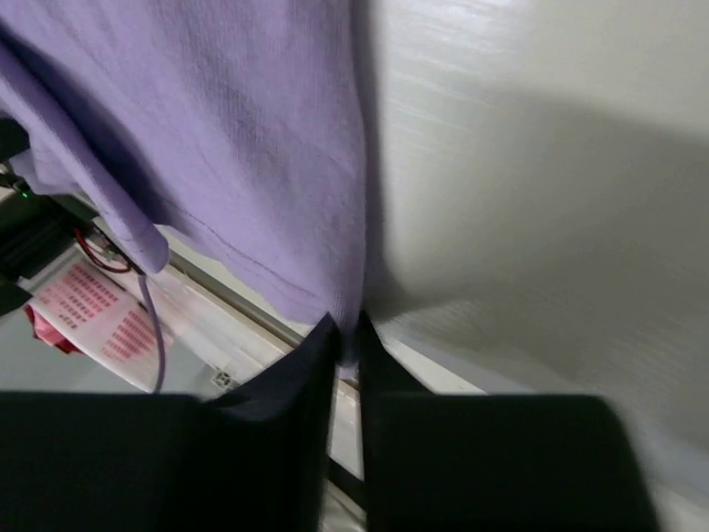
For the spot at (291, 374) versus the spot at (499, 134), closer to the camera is the spot at (499, 134).
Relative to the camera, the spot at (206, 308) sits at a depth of 0.290 m.
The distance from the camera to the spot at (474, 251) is 0.086 m.
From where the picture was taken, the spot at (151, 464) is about 0.031 m away.
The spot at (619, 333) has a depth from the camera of 0.078 m.
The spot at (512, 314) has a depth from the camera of 0.095 m.
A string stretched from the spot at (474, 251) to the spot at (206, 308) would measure 0.242 m.
